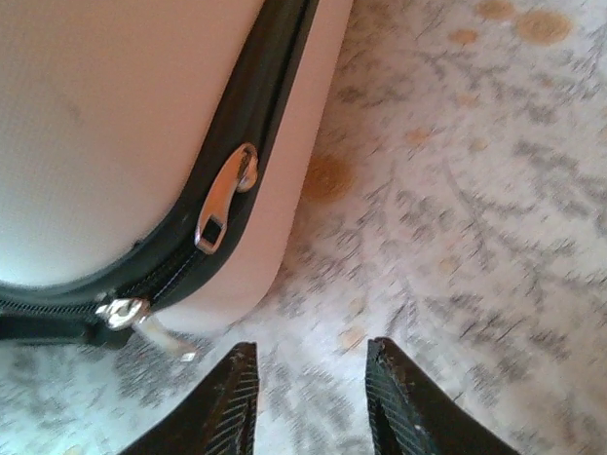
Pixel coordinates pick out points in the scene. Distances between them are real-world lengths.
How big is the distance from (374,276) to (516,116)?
0.480 feet

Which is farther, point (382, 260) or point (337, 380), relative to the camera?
point (382, 260)

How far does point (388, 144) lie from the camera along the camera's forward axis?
258mm

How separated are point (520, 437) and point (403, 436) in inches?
5.48

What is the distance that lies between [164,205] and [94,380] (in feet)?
0.54

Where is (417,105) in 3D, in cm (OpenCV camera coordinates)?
(8.1, -8.6, 26.9)

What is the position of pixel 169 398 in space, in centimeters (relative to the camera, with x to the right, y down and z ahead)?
(-7.4, 9.4, 20.7)

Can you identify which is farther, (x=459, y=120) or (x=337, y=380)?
(x=459, y=120)

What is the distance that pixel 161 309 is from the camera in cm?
12.3

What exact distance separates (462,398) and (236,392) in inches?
5.81

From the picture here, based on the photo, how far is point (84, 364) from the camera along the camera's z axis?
22.6 centimetres

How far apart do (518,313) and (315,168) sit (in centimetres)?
14.9

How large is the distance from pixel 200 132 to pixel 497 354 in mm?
172

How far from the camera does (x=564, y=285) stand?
0.19m

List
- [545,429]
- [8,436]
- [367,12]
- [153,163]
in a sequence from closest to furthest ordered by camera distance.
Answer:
1. [153,163]
2. [545,429]
3. [8,436]
4. [367,12]

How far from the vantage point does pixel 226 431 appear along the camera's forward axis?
0.07 metres

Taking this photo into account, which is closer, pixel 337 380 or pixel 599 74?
pixel 337 380

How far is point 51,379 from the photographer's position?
0.23 metres

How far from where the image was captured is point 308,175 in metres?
0.26

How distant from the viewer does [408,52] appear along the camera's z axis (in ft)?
0.97

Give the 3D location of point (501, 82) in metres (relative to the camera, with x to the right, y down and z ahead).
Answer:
(0.139, -0.102, 0.265)

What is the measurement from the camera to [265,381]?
20.1cm

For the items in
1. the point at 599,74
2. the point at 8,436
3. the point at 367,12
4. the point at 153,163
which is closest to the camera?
the point at 153,163
